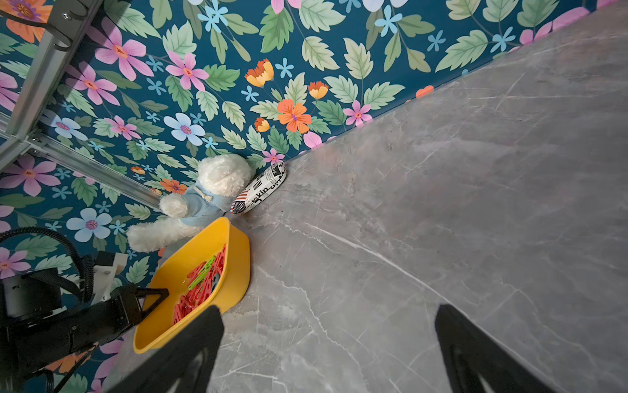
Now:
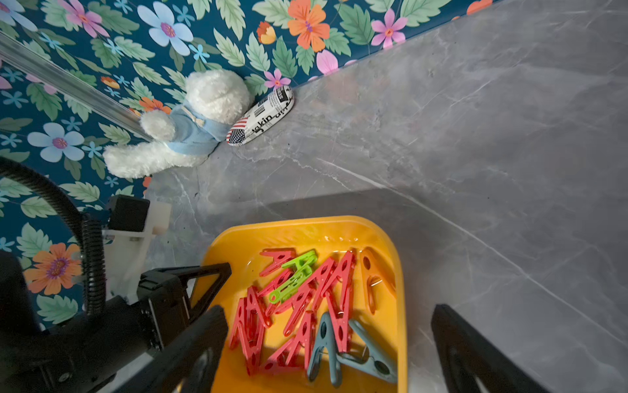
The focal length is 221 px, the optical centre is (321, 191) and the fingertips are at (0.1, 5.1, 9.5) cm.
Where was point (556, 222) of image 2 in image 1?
[491, 270]
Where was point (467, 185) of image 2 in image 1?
[421, 241]
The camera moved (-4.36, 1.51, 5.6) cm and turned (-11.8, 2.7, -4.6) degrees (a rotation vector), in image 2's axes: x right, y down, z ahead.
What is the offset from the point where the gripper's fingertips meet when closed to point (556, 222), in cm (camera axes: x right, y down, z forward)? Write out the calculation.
Same point in image 1: (491, 270)
Lens distortion: small
Corrected for the turn = (491, 270) rotated by (11.8, -2.7, 4.6) degrees = (462, 232)
Parallax in x = 462 - 556 = -94 px
Pixels from centre = 462 - 321 = 141 px
Depth = (focal length * move right - pixels from centre * move ahead) / parallax = (221 * (-4.36) - 141 * 5.6) / (-94) = (-963.56 - 789.6) / (-94) = -1753.16 / (-94) = 18.7 cm
Right of the camera ~ 20.0 cm
Down from the camera ~ 2.4 cm
Offset = (right, down, depth) - fingertips = (20.0, 2.4, 18.7) - (0.1, 5.1, 9.5) = (19.9, -2.7, 9.2) cm
Between the fingers? no
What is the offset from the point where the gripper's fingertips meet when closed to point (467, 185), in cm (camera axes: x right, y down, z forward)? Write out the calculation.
Same point in image 1: (421, 241)
Lens distortion: small
Corrected for the turn = (421, 241) rotated by (11.8, -2.7, 4.6) degrees = (404, 201)
Parallax in x = 404 - 467 = -63 px
Pixels from centre = 404 - 321 = 83 px
Depth = (focal length * move right - pixels from centre * move ahead) / parallax = (221 * (-4.36) - 83 * 5.6) / (-63) = (-963.56 - 464.8) / (-63) = -1428.36 / (-63) = 22.7 cm
Right of the camera = (x - centre x) * depth / focal length = (467 - 321) * 22.7 / 221 = 15.0 cm
Down from the camera = (y - centre y) * depth / focal length = (185 - 191) * 22.7 / 221 = -0.6 cm
Offset = (right, down, depth) - fingertips = (15.0, -0.6, 22.7) - (0.1, 5.1, 9.5) = (14.9, -5.7, 13.2) cm
Between the fingers? no
